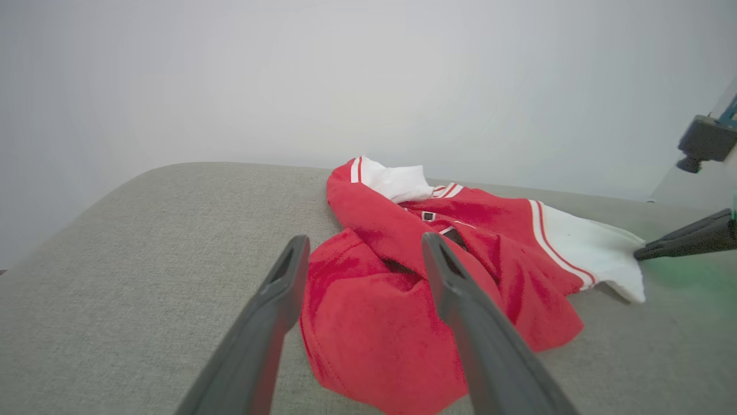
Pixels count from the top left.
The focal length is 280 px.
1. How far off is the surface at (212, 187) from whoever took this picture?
Depth: 14.4 in.
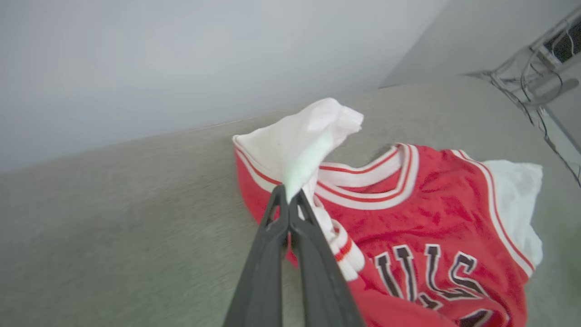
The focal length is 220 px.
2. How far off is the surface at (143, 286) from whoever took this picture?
Depth: 6.2 in.
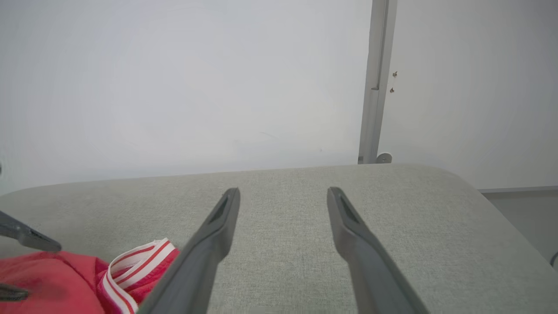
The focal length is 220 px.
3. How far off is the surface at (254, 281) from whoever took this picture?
Depth: 9.1 in.
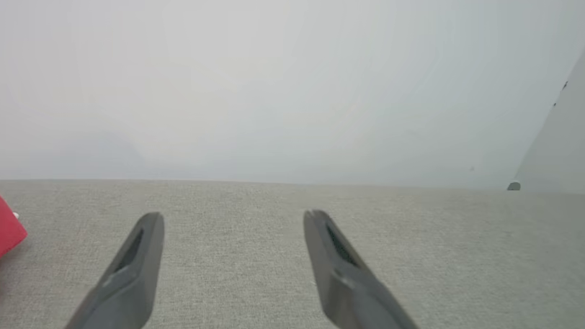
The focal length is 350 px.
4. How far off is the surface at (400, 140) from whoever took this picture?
Depth: 25.9 in.
